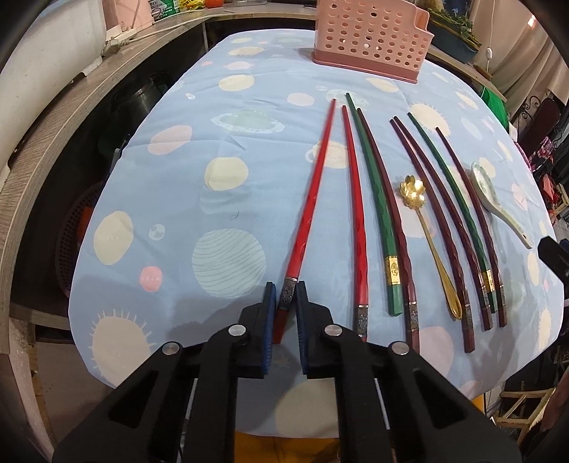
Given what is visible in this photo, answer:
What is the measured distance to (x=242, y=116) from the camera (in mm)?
192

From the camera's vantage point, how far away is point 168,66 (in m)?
0.397

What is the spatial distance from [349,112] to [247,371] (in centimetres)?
23.7

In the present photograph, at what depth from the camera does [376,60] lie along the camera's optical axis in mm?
237

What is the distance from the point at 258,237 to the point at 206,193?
5.3 centimetres

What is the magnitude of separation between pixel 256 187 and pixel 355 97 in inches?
6.89

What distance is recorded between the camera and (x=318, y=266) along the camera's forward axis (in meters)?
0.134

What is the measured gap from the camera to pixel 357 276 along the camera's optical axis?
131mm

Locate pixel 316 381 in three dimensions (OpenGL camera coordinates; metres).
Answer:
(0.018, -0.088, -0.105)

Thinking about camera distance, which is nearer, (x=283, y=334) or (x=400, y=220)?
(x=283, y=334)

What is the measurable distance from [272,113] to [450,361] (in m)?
0.266

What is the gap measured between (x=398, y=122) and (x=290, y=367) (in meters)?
0.253

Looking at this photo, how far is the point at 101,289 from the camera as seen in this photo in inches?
4.66

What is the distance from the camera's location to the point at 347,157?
17.3cm

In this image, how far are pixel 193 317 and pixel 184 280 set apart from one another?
0.025m

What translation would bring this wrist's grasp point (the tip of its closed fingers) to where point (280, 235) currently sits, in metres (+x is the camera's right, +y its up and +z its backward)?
(-0.003, 0.032, -0.011)

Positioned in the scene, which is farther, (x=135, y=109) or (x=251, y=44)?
(x=135, y=109)

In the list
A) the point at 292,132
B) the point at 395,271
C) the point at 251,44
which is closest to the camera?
the point at 395,271

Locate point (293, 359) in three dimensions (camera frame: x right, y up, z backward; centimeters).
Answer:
(0.5, -7.4, -11.0)

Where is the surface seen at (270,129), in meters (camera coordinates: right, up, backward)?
(-0.014, 0.093, -0.184)

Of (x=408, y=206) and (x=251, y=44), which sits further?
(x=251, y=44)

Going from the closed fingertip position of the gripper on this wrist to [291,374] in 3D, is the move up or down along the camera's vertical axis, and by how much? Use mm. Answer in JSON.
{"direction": "down", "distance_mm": 48}

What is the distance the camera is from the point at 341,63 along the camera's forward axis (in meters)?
0.254

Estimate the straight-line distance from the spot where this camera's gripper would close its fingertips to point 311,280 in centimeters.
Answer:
1.7

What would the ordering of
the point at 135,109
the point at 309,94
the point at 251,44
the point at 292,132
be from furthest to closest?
the point at 135,109 > the point at 251,44 > the point at 309,94 > the point at 292,132

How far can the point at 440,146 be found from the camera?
19.1cm

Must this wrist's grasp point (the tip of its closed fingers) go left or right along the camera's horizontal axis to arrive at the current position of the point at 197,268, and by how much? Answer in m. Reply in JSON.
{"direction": "left", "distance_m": 0.056}
